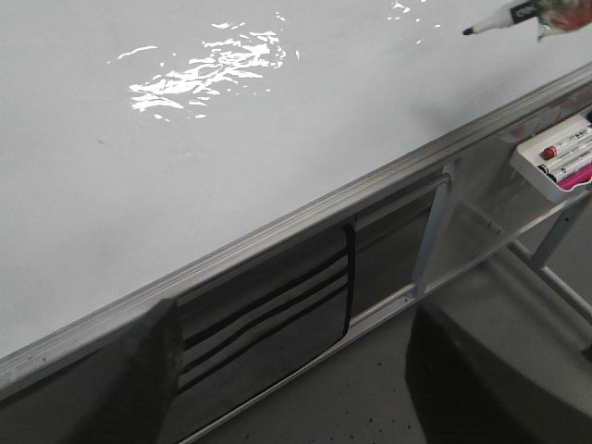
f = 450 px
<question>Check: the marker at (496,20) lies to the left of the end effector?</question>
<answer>nope</answer>
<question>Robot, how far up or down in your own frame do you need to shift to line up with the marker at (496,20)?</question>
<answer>In the tool frame, the up-or-down offset from the tool line to the marker at (496,20) is 7.8 cm up.</answer>
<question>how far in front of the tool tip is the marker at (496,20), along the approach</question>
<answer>Looking down the gripper's axis, the fingertips are behind the marker at (496,20) by 21.1 cm.</answer>
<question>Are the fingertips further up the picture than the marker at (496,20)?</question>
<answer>Nope.</answer>
